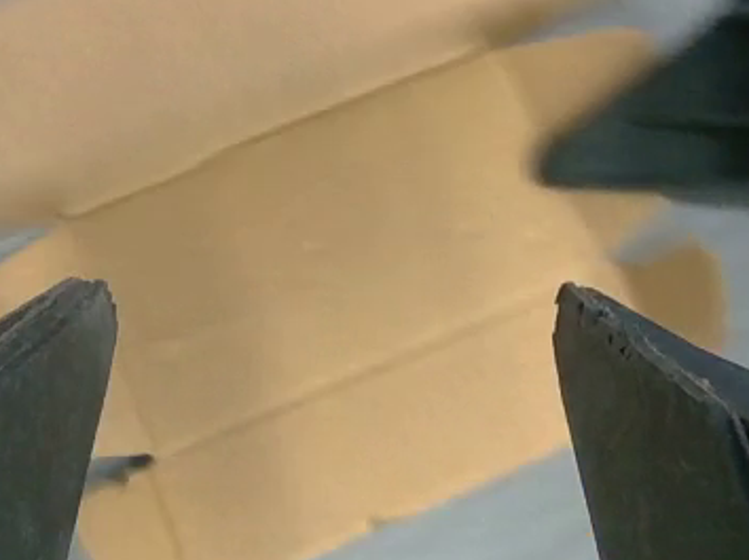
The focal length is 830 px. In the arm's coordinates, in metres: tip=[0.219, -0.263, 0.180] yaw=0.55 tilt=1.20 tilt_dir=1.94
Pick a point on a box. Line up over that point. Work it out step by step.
Box: pixel (271, 119)
Going straight down, the gripper lands at: (159, 365)
Offset right in the image ≈ 0.012 m
Offset up in the image ≈ 0.062 m
Image right, in the arm's axes = (cos(yaw), sin(yaw)) = (cos(0.55), sin(0.55)) = (0.853, 0.523)
Image up, in the arm's axes = (-sin(yaw), cos(yaw)) = (-0.523, 0.853)
Move = offset right · image right + offset up · image up = 0.012 · (0.853, 0.523) + 0.062 · (-0.523, 0.853) = (-0.022, 0.059) m
Goal = tip + move = (0.219, -0.263) + (-0.022, 0.059) = (0.197, -0.204) m
Distance to move = √((-0.022)² + 0.059²) = 0.063 m
Already lined up (within 0.02 m)? 0.063 ≥ 0.02, so no
